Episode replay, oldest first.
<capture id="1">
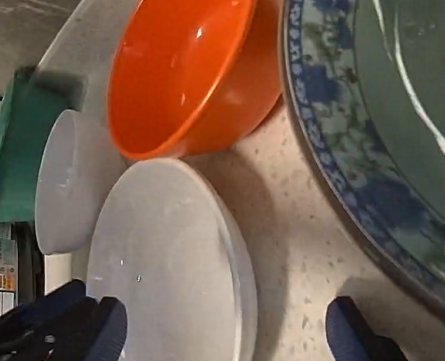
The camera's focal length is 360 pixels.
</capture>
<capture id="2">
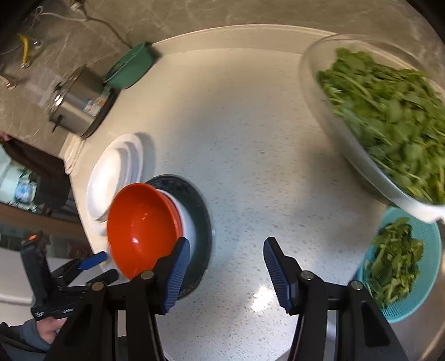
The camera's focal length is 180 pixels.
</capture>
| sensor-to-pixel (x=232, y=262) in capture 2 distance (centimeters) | 19.5 |
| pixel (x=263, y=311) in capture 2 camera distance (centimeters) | 16.0 |
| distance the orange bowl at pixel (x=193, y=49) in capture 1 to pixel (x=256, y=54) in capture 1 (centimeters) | 8.9 |
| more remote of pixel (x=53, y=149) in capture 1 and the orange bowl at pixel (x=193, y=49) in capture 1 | pixel (x=53, y=149) in capture 1 |
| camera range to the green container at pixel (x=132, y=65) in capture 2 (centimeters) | 43.1 |
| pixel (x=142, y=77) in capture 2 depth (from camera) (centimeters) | 49.1 |
